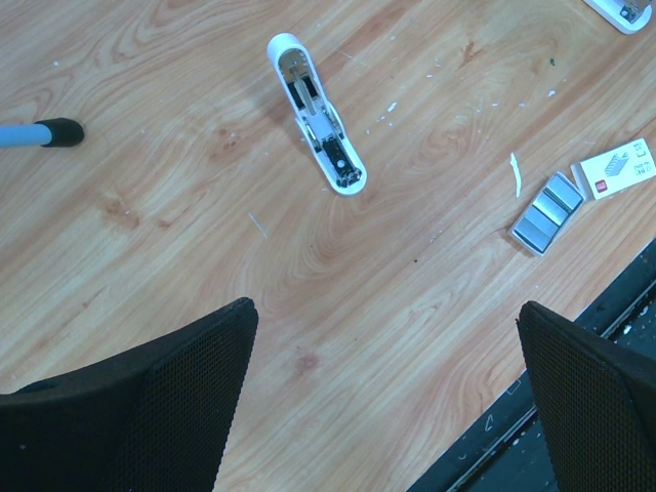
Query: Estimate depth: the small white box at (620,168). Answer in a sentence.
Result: The depth of the small white box at (620,168) is 12.8 in.
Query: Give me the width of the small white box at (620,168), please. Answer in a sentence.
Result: The small white box at (620,168) is roughly 1.1 in across.
